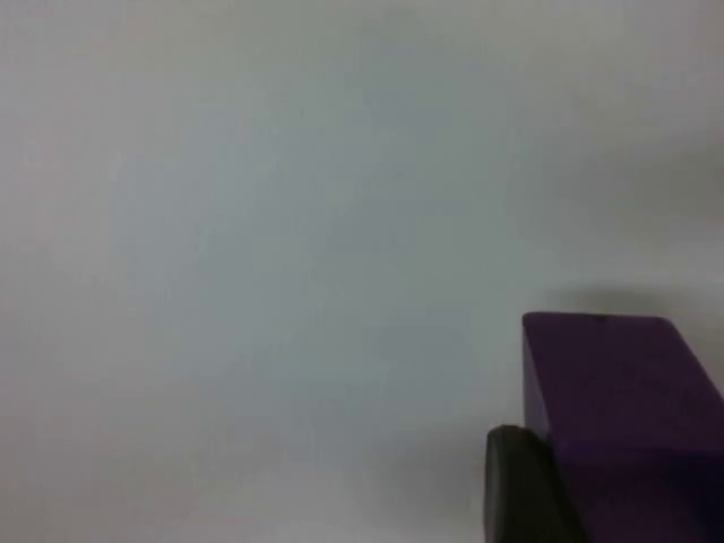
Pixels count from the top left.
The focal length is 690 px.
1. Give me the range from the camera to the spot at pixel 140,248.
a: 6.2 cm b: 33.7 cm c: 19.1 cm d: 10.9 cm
c
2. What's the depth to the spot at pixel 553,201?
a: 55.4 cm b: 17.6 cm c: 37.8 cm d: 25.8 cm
b
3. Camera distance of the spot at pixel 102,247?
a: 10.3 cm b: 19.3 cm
b
